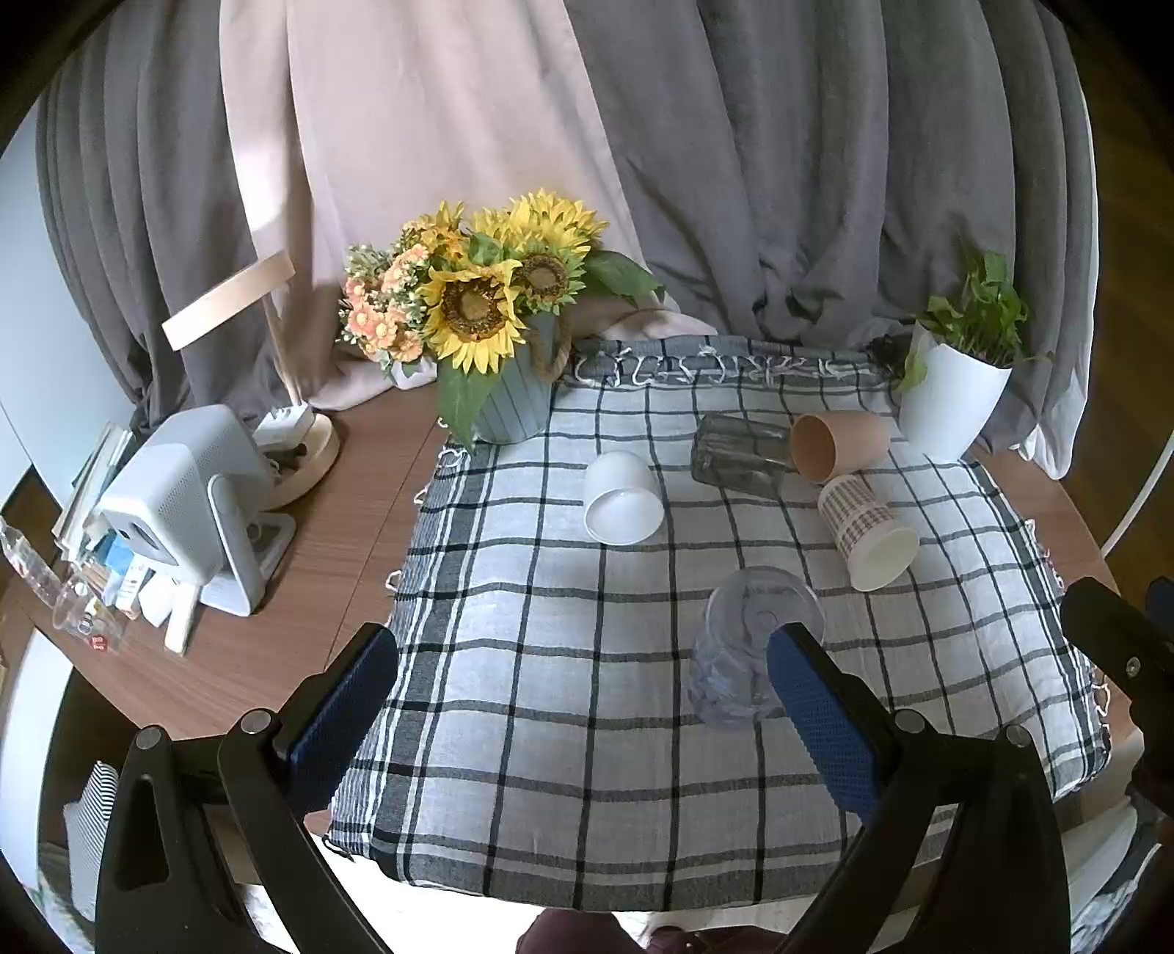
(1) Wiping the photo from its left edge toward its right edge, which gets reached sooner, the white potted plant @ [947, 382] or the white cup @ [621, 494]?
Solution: the white cup
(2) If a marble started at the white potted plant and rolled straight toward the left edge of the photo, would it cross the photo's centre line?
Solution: yes
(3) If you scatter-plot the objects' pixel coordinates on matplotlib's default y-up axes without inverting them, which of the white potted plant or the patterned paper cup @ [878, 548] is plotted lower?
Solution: the white potted plant
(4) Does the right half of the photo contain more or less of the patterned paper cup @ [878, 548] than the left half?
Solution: more
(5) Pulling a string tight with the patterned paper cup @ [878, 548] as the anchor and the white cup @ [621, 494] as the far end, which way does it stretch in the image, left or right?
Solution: left
